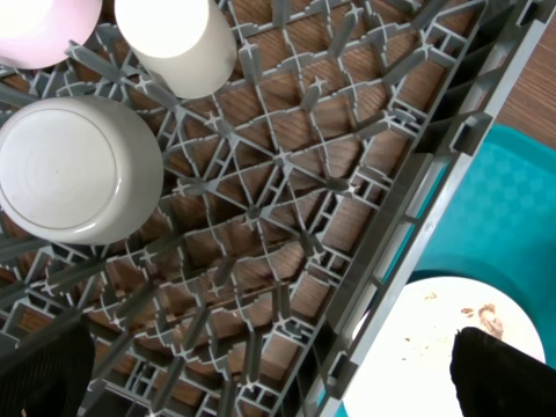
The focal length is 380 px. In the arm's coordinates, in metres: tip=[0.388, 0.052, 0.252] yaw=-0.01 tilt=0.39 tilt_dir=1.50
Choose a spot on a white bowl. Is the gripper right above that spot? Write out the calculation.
White bowl: at (77, 158)
Where the gripper would land: (266, 227)
Error right in the picture ~ -0.128 m
Error up in the picture ~ 0.056 m
Picture right, in the arm's axes = (cos(yaw), sin(yaw)) = (cos(-0.01), sin(-0.01)) = (1.000, -0.010)
Picture up, in the arm's axes = (-sin(yaw), cos(yaw)) = (0.010, 1.000)
Move = error right * picture right + error up * picture up = -0.128 * (1.000, -0.010) + 0.056 * (0.010, 1.000) = (-0.127, 0.057) m
Target = tip + move = (0.388, 0.052) + (-0.127, 0.057) = (0.261, 0.109) m
Distance to move = sqrt((-0.127)**2 + 0.057**2) = 0.139 m
Lined up (within 0.02 m)? 0.139 >= 0.02, so no
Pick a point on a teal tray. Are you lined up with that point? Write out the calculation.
Teal tray: at (524, 233)
Where the gripper would land: (266, 227)
Error right in the picture ~ 0.241 m
Error up in the picture ~ -0.006 m
Picture right, in the arm's axes = (cos(yaw), sin(yaw)) = (cos(-0.01), sin(-0.01)) = (1.000, -0.010)
Picture up, in the arm's axes = (-sin(yaw), cos(yaw)) = (0.010, 1.000)
Move = error right * picture right + error up * picture up = 0.241 * (1.000, -0.010) + (-0.006) * (0.010, 1.000) = (0.241, -0.008) m
Target = tip + move = (0.388, 0.052) + (0.241, -0.008) = (0.629, 0.044) m
Distance to move = sqrt(0.241**2 + (-0.008)**2) = 0.241 m
Lined up (within 0.02 m)? 0.241 >= 0.02, so no
